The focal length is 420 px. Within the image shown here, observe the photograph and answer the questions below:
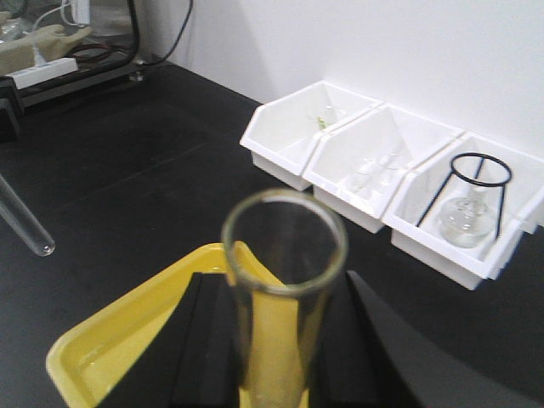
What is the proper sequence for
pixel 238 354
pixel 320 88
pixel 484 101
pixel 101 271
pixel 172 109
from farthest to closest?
pixel 172 109
pixel 320 88
pixel 484 101
pixel 101 271
pixel 238 354

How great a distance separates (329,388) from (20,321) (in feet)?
1.922

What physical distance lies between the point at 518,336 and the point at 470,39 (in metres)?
0.429

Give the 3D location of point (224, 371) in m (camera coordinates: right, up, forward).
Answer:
(-0.009, -0.034, 0.078)

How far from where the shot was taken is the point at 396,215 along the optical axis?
0.614 m

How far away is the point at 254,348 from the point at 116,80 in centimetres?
116.9

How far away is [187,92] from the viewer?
1.108 metres

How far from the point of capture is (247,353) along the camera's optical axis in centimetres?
8.9

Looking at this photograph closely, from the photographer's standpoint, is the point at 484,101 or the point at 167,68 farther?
the point at 167,68

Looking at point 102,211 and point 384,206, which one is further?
point 102,211

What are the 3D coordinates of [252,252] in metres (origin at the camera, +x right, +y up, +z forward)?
(-0.005, -0.015, 0.097)

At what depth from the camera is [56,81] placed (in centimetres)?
103.3

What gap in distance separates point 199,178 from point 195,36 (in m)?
0.521

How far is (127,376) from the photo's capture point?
2.94 inches

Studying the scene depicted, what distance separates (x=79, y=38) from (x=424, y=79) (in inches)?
37.83

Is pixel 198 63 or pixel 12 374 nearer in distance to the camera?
pixel 12 374

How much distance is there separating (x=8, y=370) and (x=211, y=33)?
861 mm

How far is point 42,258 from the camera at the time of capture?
2.059 ft

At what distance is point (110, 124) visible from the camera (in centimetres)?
96.6

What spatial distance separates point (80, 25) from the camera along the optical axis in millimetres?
1007

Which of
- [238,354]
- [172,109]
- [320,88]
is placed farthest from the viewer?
[172,109]

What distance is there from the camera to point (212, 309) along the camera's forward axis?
3.93 inches

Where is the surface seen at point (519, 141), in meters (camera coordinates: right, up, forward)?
(0.381, 0.073, 0.664)
